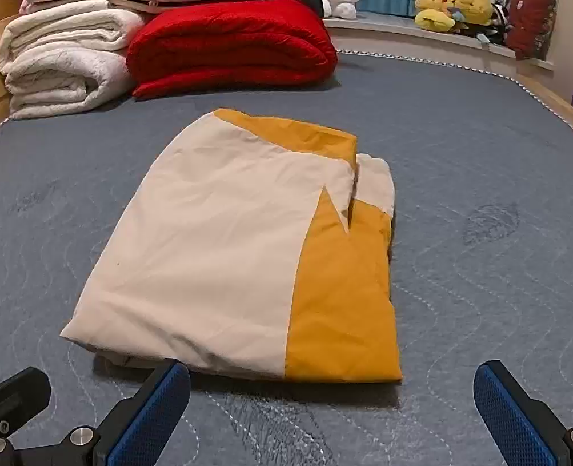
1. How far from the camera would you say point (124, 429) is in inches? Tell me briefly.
It's 2.8 in away.
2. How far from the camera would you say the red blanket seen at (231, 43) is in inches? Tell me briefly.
It's 31.2 in away.
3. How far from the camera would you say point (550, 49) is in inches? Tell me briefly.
It's 41.5 in away.
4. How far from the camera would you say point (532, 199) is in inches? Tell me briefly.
It's 15.6 in away.
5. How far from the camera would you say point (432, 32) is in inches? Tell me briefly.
It's 44.7 in away.
